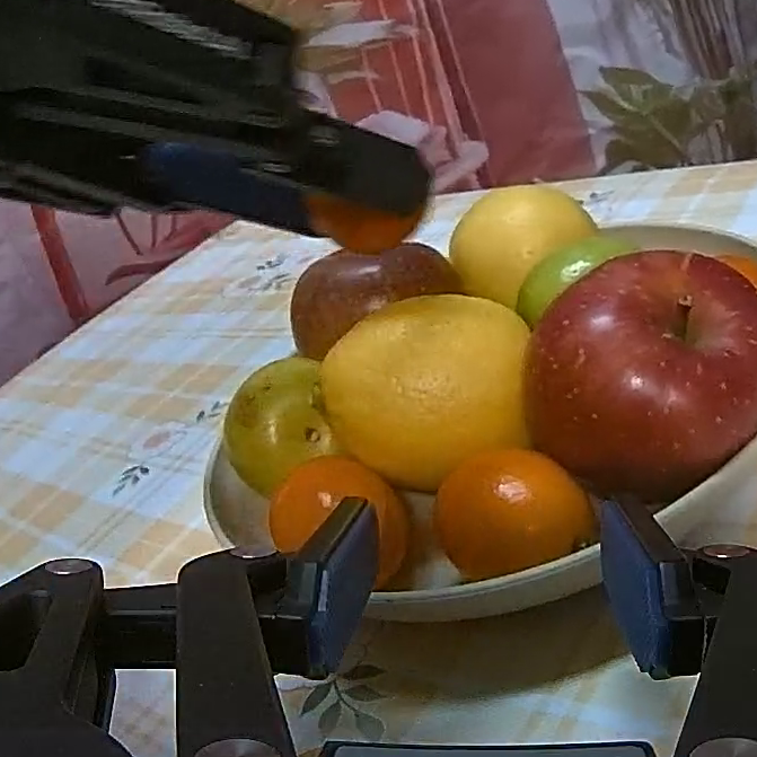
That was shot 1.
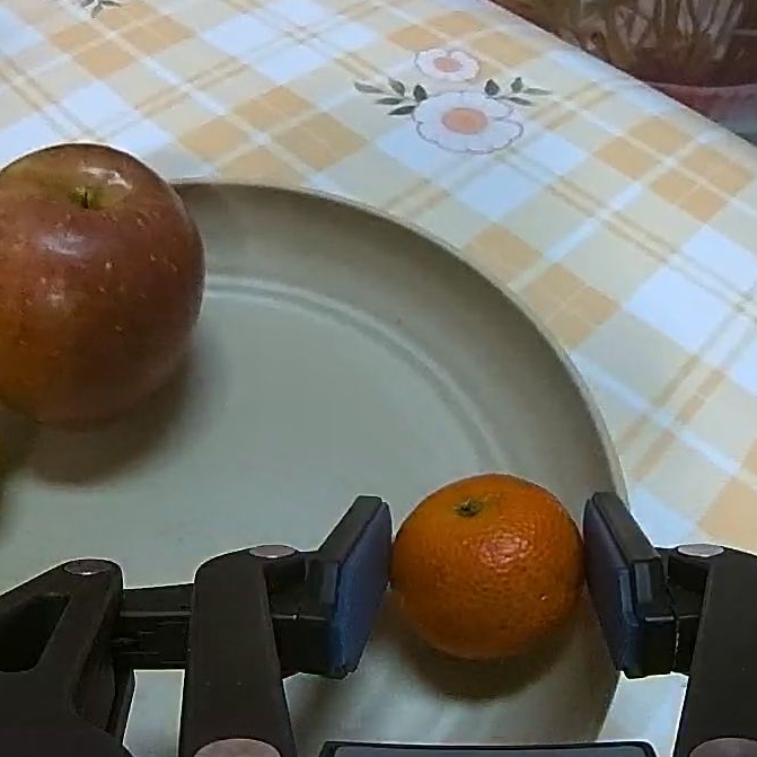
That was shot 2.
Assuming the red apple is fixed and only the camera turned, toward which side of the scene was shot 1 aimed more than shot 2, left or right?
left

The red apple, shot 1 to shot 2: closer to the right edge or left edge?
left edge

